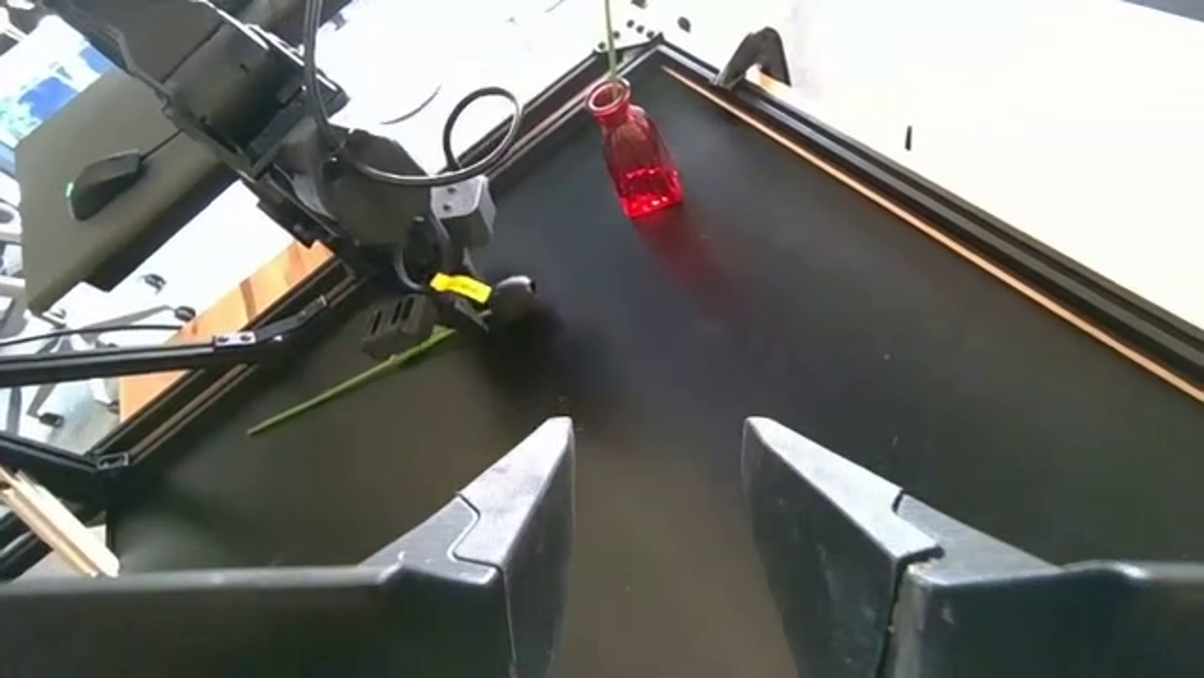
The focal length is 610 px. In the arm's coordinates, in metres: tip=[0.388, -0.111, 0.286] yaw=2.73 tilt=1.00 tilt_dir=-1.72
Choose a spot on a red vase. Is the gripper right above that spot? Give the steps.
Red vase: pixel (642, 166)
Spot straight below the gripper: (835, 650)
Offset right in the image ≈ -0.082 m
Offset up in the image ≈ 0.363 m
Image right, in the arm's axes = (cos(yaw), sin(yaw)) = (cos(2.73), sin(2.73)) = (-0.916, 0.400)
Image up, in the arm's axes = (-sin(yaw), cos(yaw)) = (-0.400, -0.916)
Move = offset right · image right + offset up · image up = -0.082 · (-0.916, 0.400) + 0.363 · (-0.400, -0.916) = (-0.070, -0.365) m
Goal = tip + move = (0.388, -0.111) + (-0.070, -0.365) = (0.318, -0.476) m
Length of the move = √((-0.070)² + (-0.365)²) = 0.372 m
Lined up (within 0.02 m)? 0.372 ≥ 0.02, so no
